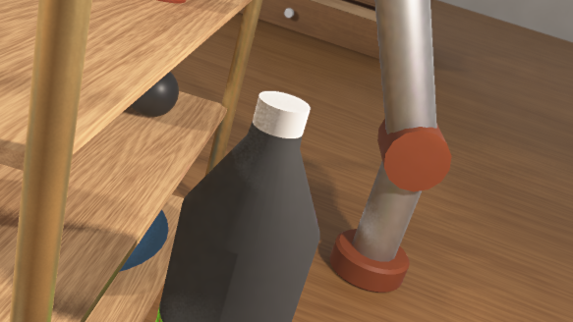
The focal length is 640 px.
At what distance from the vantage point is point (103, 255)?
0.456 metres

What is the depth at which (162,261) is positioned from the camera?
0.714 metres

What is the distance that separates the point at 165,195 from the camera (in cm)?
55.6

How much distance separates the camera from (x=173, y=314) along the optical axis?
392mm

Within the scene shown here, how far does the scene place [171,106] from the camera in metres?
0.690

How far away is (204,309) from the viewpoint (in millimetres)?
376

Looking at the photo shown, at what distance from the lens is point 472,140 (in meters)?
1.446

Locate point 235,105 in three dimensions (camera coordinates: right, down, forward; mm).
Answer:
(-63, -68, 791)

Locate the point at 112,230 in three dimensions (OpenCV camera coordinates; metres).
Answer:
(-0.133, 0.053, 0.488)

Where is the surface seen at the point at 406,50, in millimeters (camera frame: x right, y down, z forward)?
(126, -116, 682)

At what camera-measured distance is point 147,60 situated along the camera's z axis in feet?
1.366

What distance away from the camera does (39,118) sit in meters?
0.249
